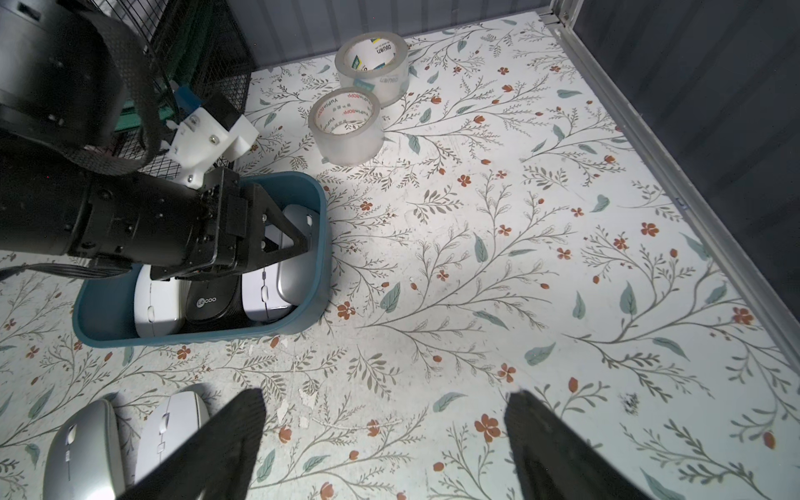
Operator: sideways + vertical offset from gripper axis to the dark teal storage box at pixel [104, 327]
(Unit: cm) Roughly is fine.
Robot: left: 28 and down: 10
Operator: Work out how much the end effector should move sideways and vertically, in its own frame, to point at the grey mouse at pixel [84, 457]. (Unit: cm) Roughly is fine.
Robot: left: 27 and down: 18
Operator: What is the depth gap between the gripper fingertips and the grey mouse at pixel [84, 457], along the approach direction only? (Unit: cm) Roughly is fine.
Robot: 8
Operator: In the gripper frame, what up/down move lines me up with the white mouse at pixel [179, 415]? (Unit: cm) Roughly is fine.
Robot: down: 15
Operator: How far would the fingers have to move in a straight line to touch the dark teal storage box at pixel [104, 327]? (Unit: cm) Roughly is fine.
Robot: 34
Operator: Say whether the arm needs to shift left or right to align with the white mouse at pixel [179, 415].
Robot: left
